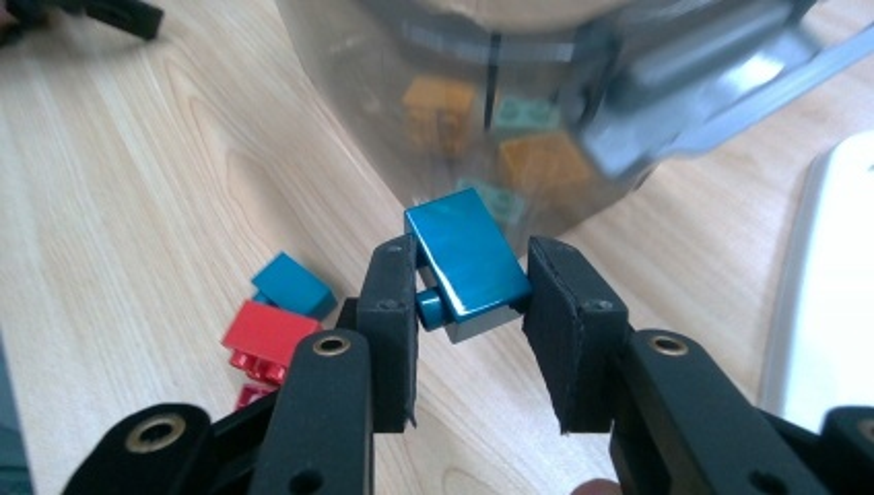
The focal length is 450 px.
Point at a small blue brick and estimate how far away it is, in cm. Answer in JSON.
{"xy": [293, 289], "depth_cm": 19.0}
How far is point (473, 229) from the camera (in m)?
0.111
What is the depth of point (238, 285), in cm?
20.9
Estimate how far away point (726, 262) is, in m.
0.207
